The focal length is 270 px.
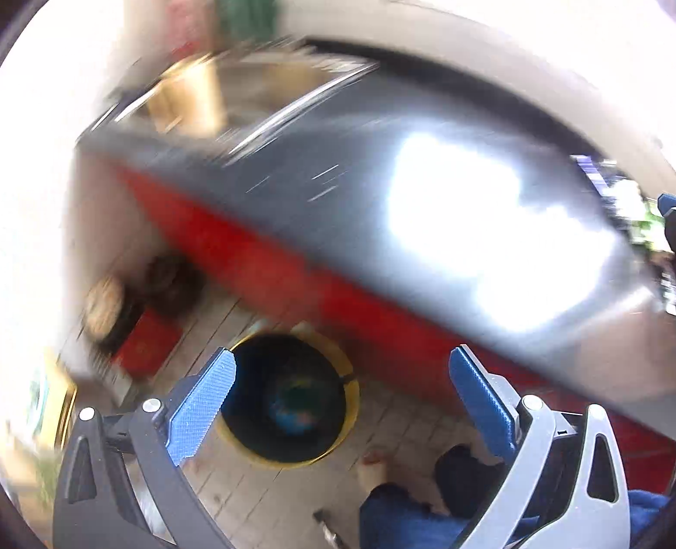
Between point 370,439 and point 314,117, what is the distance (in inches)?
35.10

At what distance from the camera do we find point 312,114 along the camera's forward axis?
0.307m

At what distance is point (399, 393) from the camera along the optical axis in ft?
2.683

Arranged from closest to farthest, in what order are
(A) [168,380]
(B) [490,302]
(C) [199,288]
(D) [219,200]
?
1. (B) [490,302]
2. (D) [219,200]
3. (A) [168,380]
4. (C) [199,288]

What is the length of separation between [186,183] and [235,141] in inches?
2.94

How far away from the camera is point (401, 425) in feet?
2.552

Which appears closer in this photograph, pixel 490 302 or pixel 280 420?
pixel 490 302

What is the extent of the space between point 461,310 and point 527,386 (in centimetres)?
11.1

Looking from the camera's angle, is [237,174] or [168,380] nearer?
[237,174]

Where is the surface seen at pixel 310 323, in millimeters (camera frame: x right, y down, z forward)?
(-65, 114, 617)

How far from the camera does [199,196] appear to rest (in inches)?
9.41

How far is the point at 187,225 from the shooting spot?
0.525 meters

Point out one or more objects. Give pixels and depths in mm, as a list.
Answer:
- dark grey countertop [381, 187]: 241 mm
- blue wrapper [290, 416]: 551 mm
- red box [143, 338]: 707 mm
- sponge [306, 382]: 588 mm

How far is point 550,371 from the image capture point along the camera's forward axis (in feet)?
0.524

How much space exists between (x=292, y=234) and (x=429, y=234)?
0.116m

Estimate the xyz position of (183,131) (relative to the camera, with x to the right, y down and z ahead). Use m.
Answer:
(-0.221, -0.204, 0.294)

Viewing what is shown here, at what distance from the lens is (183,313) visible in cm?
93.7

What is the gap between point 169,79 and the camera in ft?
1.106
